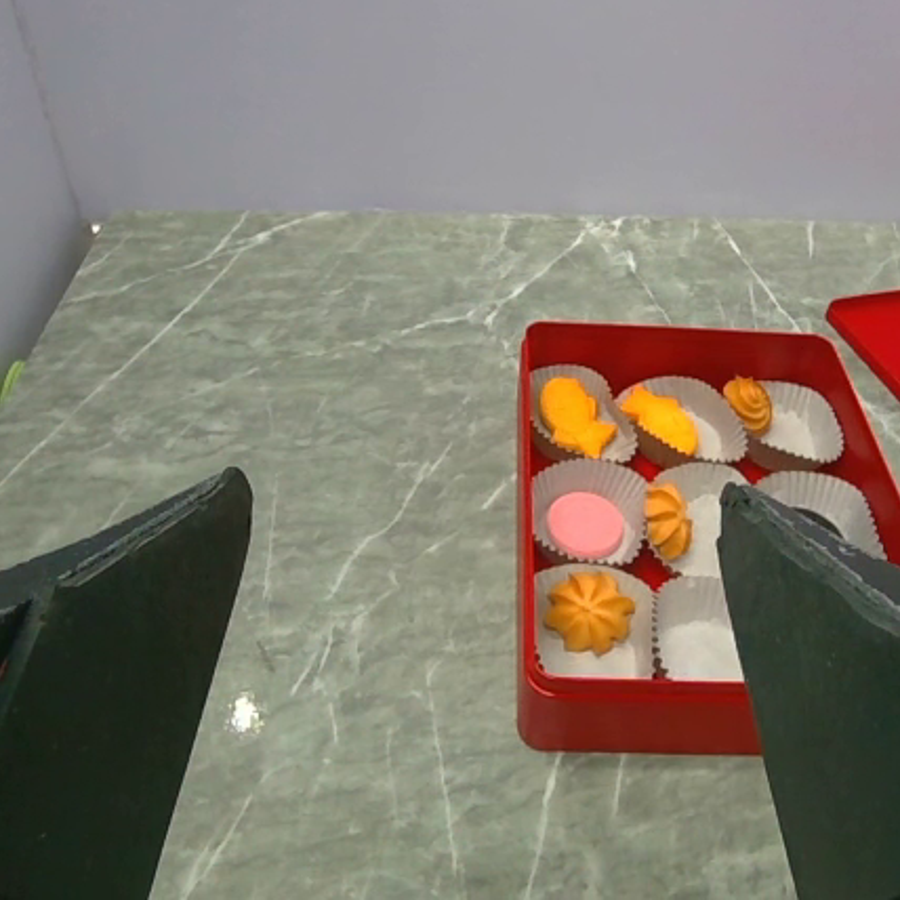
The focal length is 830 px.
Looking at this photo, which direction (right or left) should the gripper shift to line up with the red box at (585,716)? right
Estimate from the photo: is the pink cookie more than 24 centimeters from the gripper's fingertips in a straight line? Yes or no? yes
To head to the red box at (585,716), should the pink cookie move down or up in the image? down
